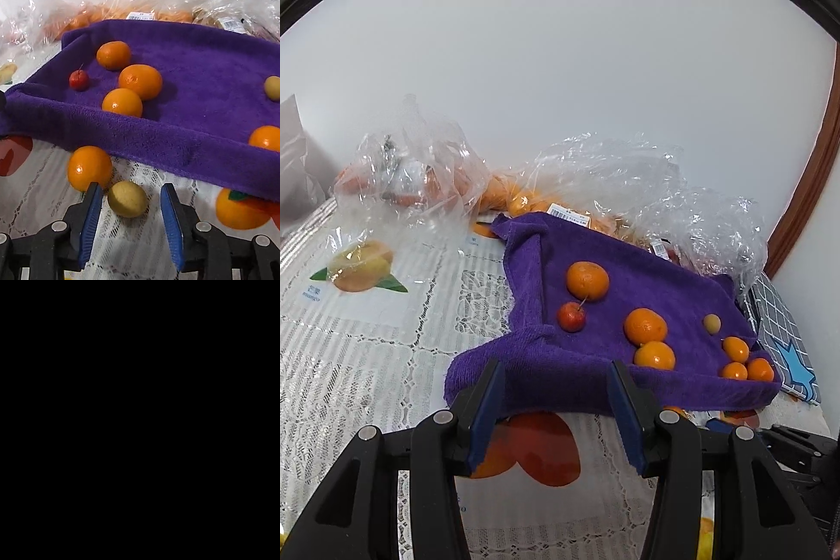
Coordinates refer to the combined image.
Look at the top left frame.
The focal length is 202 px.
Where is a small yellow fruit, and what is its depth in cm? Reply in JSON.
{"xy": [127, 198], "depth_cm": 11.5}
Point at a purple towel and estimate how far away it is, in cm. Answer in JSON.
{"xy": [209, 62], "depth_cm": 23.1}
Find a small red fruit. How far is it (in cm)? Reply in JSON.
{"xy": [79, 80], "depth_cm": 20.6}
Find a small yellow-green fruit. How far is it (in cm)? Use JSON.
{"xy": [274, 88], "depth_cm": 16.6}
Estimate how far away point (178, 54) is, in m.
0.251
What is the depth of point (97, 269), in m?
0.105
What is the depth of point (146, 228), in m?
0.121
